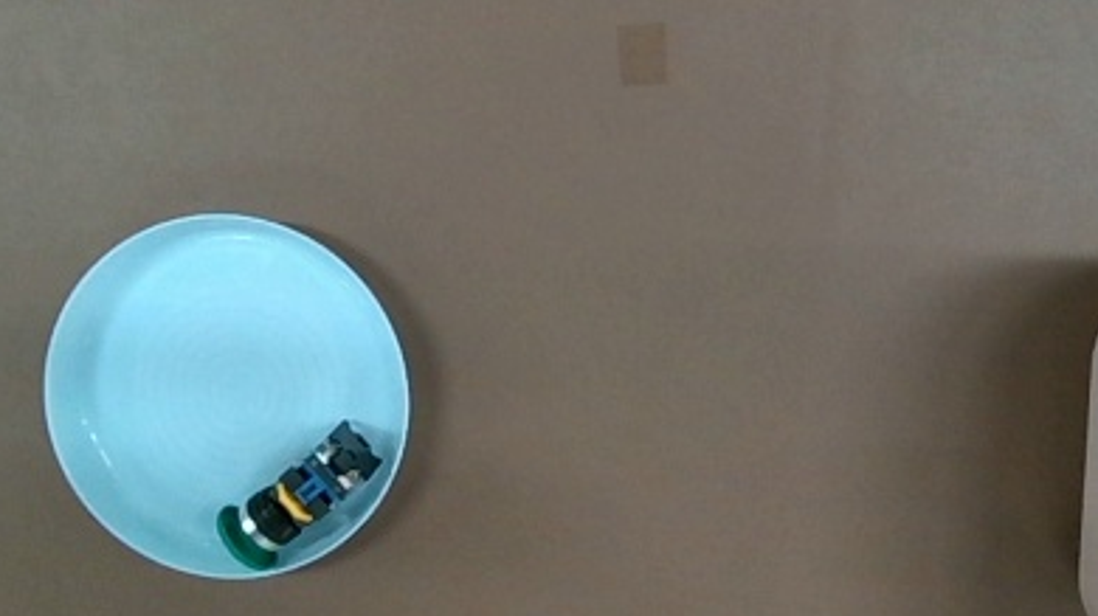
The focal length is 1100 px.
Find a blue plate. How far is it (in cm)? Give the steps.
Pixel: (212, 347)
Edge pixels: (46, 396), (409, 396)
Span in the image = 409 - 46 = 363 px
Actual span ≈ 18.6 cm
Distance from the camera = focal length * actual span / span in the image = 1100 * 18.6 / 363 = 56.4 cm
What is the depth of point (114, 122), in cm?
55.0
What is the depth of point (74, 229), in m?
0.557
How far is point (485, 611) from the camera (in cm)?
57.0
